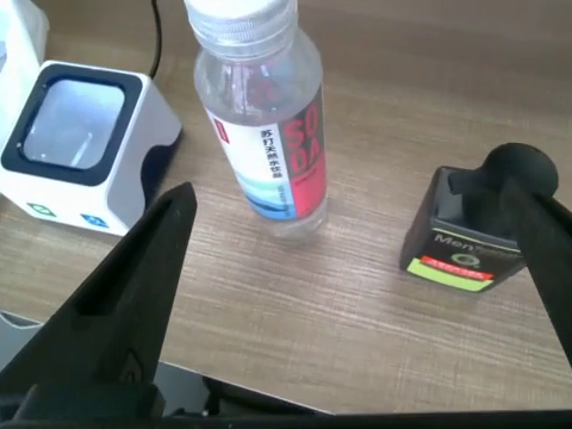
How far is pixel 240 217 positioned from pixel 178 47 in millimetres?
213

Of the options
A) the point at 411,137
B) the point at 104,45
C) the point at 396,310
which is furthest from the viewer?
the point at 104,45

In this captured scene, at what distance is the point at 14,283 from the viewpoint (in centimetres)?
32.3

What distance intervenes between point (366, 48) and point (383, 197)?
171mm

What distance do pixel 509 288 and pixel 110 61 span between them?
429mm

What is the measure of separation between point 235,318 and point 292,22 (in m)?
0.21

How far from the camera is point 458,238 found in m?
0.20

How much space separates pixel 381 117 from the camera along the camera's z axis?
0.35m

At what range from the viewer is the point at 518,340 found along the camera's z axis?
0.26m

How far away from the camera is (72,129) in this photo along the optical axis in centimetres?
29.9

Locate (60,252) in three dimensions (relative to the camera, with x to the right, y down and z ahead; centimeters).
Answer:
(-18.2, 3.0, 32.9)

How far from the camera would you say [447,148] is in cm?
32.6

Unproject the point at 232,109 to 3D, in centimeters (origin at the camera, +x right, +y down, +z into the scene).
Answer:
(-2.1, -4.4, 16.2)

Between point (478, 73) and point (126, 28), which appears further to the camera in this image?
point (126, 28)

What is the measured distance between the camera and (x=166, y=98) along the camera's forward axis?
0.38m

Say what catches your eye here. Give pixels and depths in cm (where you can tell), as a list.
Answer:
- white barcode scanner (73,143): 29.5 cm
- small black container (472,231): 18.9 cm
- clear water bottle (263,113)

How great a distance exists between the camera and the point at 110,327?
0.07 meters

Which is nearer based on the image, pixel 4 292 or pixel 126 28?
pixel 4 292
